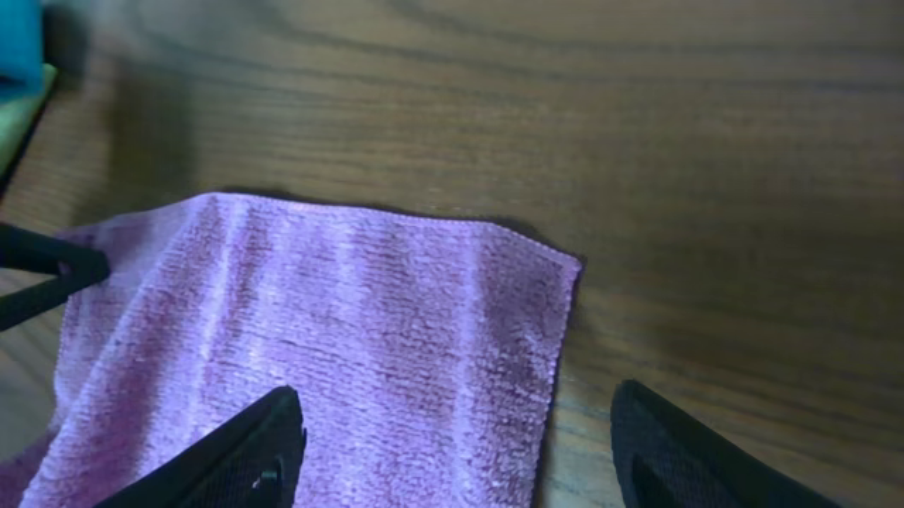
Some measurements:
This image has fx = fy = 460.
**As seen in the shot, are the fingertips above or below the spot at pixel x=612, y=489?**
Above

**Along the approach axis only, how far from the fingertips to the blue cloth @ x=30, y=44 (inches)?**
10.3 inches

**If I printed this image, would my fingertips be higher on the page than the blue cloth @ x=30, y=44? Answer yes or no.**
No

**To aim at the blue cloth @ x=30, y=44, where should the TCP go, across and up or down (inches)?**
11.1 inches left, 2.8 inches up

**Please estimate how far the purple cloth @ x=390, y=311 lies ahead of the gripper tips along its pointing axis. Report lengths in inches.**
2.9 inches

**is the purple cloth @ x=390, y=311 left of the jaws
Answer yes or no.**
Yes

